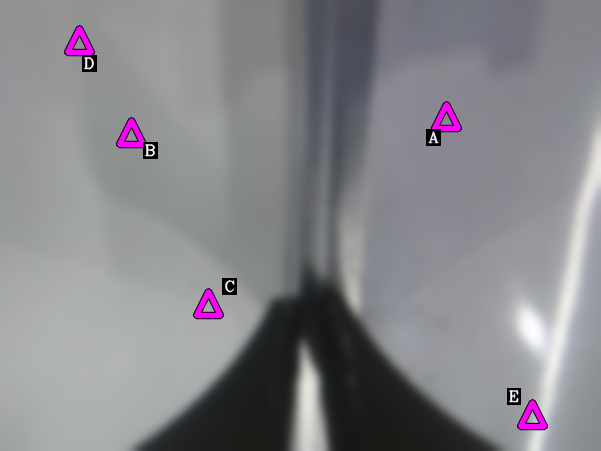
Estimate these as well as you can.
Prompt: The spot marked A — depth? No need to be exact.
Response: I'd say 112 millimetres.

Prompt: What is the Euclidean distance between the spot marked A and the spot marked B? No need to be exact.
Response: ~75 millimetres

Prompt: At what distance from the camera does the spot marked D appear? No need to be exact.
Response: It's roughly 100 millimetres from the lens.

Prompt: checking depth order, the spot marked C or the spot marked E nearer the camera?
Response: It's the spot marked C.

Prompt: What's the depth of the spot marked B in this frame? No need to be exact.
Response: It's 108 millimetres away.

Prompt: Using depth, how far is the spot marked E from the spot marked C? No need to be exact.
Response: Approximately 113 millimetres.

